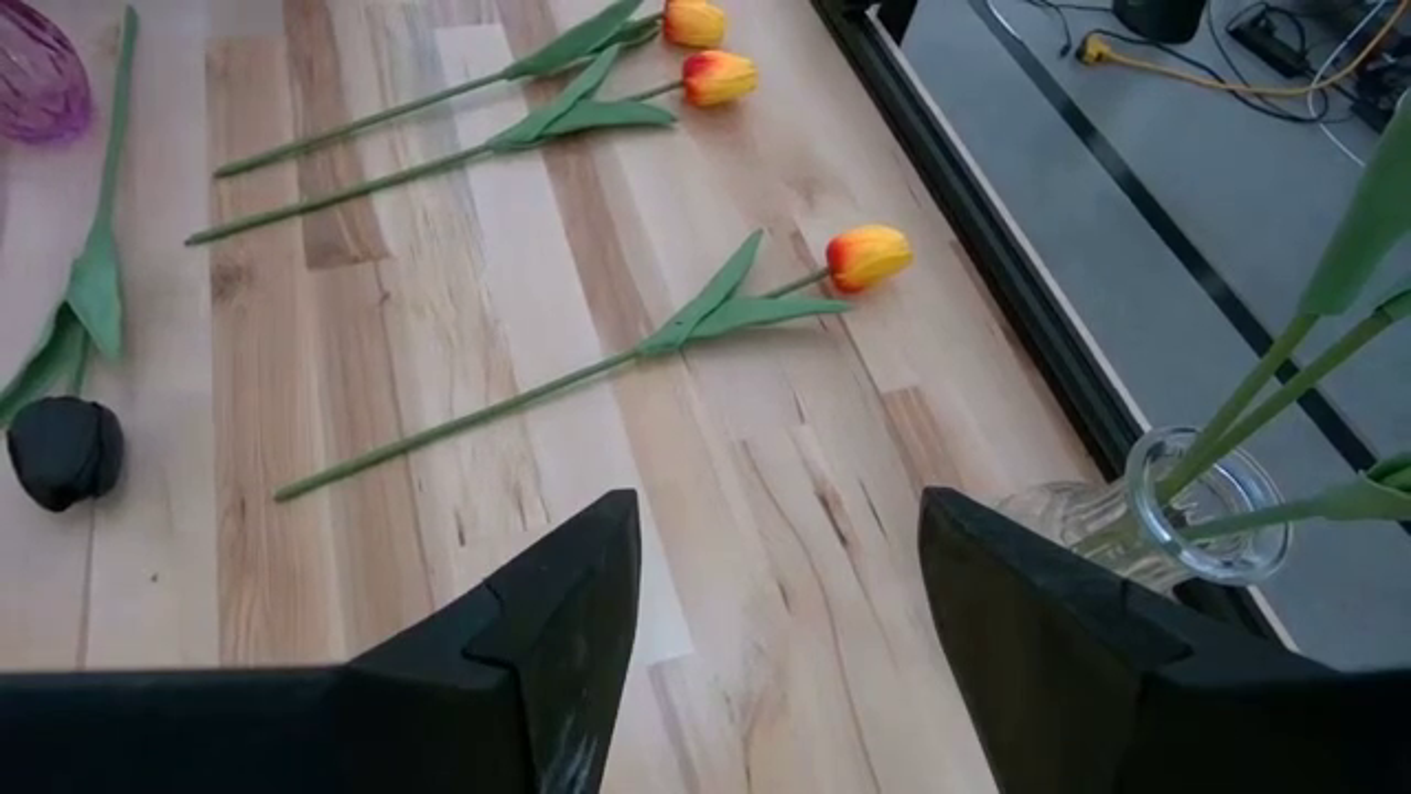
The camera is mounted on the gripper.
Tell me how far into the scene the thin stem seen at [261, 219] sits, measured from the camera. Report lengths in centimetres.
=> From the lens, the thin stem seen at [261, 219] is about 36.8 cm away.
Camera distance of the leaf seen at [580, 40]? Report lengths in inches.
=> The z-distance from the camera to the leaf seen at [580, 40] is 18.0 in.
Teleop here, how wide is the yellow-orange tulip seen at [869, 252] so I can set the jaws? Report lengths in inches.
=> From the image, the width of the yellow-orange tulip seen at [869, 252] is estimated at 1.2 in.
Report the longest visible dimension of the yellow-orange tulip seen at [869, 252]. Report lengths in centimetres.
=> At full length, the yellow-orange tulip seen at [869, 252] measures close to 4.4 cm.
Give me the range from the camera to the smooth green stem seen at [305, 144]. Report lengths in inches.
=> The smooth green stem seen at [305, 144] lies at roughly 15.6 in from the camera.
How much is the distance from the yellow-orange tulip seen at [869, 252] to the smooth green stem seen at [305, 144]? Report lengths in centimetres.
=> The 3D distance between the yellow-orange tulip seen at [869, 252] and the smooth green stem seen at [305, 144] comes to 31.9 cm.
